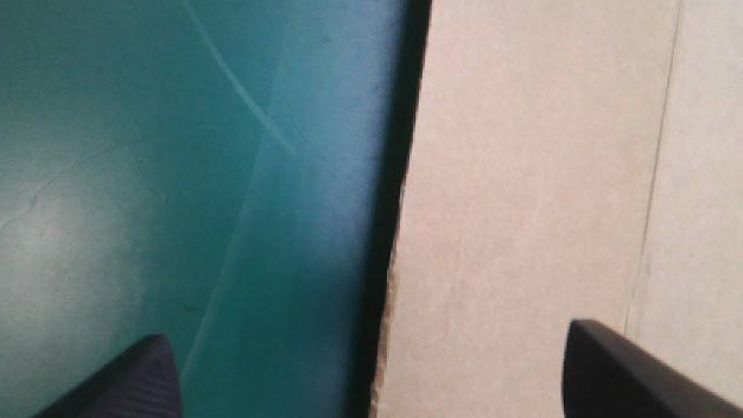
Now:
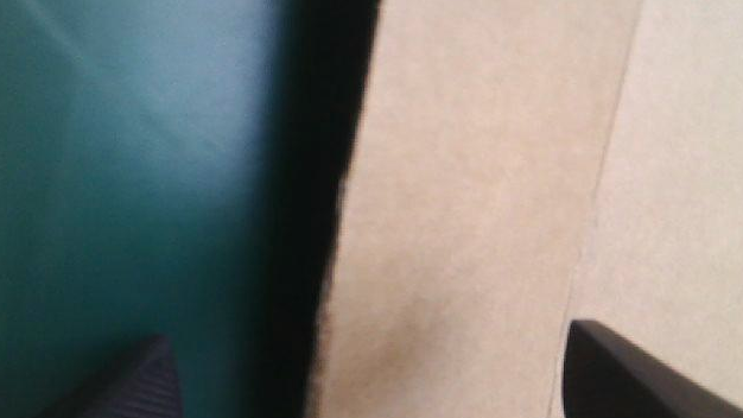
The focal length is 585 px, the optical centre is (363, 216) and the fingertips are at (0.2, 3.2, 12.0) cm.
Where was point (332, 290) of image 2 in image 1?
[395, 257]
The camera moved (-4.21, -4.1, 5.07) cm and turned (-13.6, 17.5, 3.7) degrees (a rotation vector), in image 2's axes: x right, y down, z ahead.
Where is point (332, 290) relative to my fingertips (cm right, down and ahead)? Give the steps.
Match in image 1: (395, 257)
Lens distortion: small
Corrected for the turn = (395, 257) rotated by (13.6, -17.5, -3.7) degrees = (210, 119)
Parallax in y = 119 − 290 = -171 px
Pixels from centre = 119 − 216 = -97 px
Depth = (focal length × move down − pixels from centre × move ahead) / parallax = (585 × (-4.1) − (-97) × 5.07) / (-171) = (-2398.5 − (-491.79)) / (-171) = -1906.71 / (-171) = 11.2 cm
Right of the camera = (x − centre x) × depth / focal length = (332 − 363) × 11.2 / 585 = -0.6 cm
Down from the camera = (y − centre y) × depth / focal length = (290 − 216) × 11.2 / 585 = 1.4 cm
Offset = (right, down, depth) − fingertips = (-0.6, 1.4, 11.2) − (0.2, 3.2, 12.0) = (-0.8, -1.8, -0.8) cm
Would closing now pinch that exact spot? no
